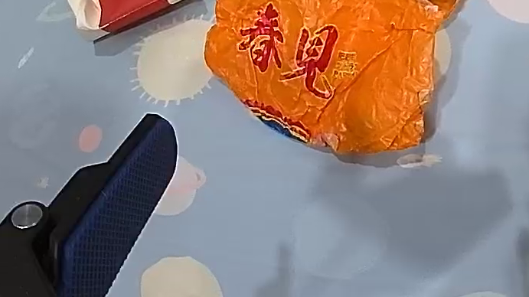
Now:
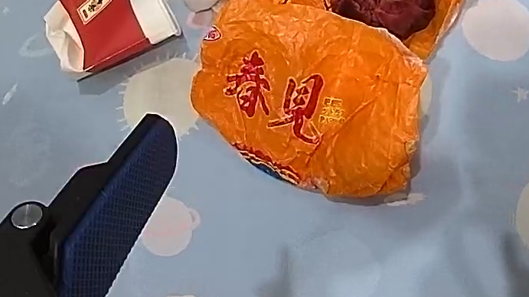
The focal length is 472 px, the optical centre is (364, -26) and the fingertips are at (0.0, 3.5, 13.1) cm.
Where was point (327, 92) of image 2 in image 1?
[341, 46]
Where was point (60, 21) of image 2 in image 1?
out of view
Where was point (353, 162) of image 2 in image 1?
[364, 116]
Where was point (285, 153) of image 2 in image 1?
[296, 108]
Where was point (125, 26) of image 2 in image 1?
out of view
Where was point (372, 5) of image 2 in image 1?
out of view
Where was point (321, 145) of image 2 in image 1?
[333, 99]
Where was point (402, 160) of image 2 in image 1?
[414, 112]
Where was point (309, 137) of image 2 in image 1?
[321, 91]
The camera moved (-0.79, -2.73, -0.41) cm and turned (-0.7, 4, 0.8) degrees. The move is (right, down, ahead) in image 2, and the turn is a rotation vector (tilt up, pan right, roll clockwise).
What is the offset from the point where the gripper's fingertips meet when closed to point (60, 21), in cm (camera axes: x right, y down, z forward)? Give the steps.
Match in image 1: out of view, so can't triangulate
Depth ≈ 27.5 cm
Right of the camera ≈ -20.9 cm
Down from the camera ≈ 3.3 cm
From the fingertips = (right, down, depth) - fingertips = (-20.9, 3.3, 27.5) - (0.0, 3.5, 13.1) = (-20.9, -0.2, 14.4) cm
Between the fingers? no
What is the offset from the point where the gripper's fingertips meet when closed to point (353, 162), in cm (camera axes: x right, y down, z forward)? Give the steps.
Match in image 1: (364, 116)
Lens distortion: too large to triangulate
Depth ≈ 21.1 cm
Right of the camera ≈ -0.5 cm
Down from the camera ≈ 8.9 cm
From the fingertips = (right, down, depth) - fingertips = (-0.5, 8.9, 21.1) - (0.0, 3.5, 13.1) = (-0.5, 5.4, 8.0) cm
Between the fingers? no
